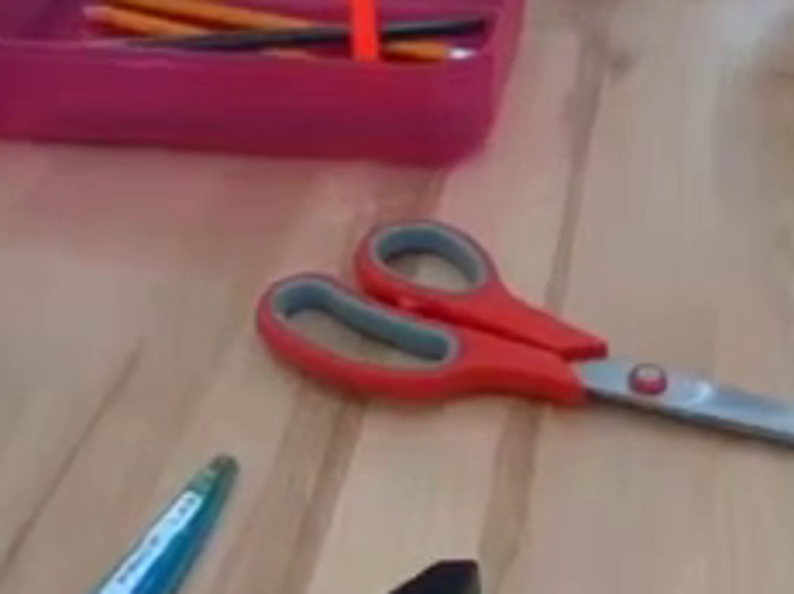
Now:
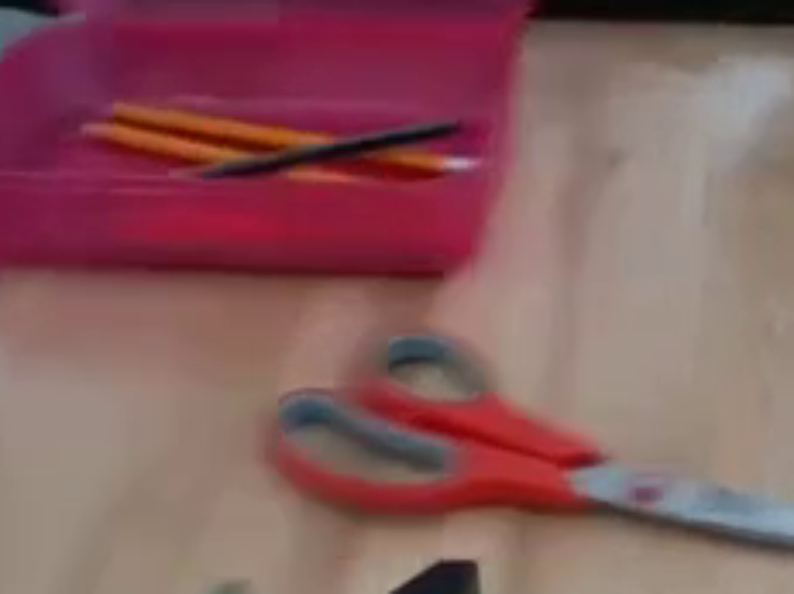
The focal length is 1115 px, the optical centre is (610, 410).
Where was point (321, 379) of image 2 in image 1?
[321, 264]
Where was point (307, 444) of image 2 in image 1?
[305, 328]
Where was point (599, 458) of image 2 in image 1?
[605, 351]
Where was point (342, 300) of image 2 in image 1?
[342, 187]
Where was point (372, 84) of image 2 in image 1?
out of view
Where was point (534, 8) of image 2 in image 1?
out of view
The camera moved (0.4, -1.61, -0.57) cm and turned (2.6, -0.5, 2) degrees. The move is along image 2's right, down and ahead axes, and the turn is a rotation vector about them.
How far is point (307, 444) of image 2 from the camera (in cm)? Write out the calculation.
In image 1: (305, 328)
Lens distortion: small
Without the rotation = (305, 328) rotated by (-2.6, 0.5, -2) degrees = (314, 389)
Disparity in y = 389 - 444 = -55 px
Pixels from centre = 389 - 410 = -21 px
Depth = (focal length * move down - pixels from centre * move ahead) / disparity = (1115 * (-1.61) - (-21) * (-0.57)) / (-55) = (-1795.15 - 11.97) / (-55) = -1807.12 / (-55) = 32.9 cm
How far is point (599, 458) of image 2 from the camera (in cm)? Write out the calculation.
In image 1: (605, 351)
Lens distortion: small
Without the rotation = (605, 351) rotated by (-2.6, 0.5, -2) degrees = (614, 402)
Disparity in y = 402 - 458 = -56 px
Pixels from centre = 402 - 410 = -8 px
Depth = (focal length * move down - pixels from centre * move ahead) / disparity = (1115 * (-1.61) - (-8) * (-0.57)) / (-56) = (-1795.15 - 4.56) / (-56) = -1799.71 / (-56) = 32.1 cm
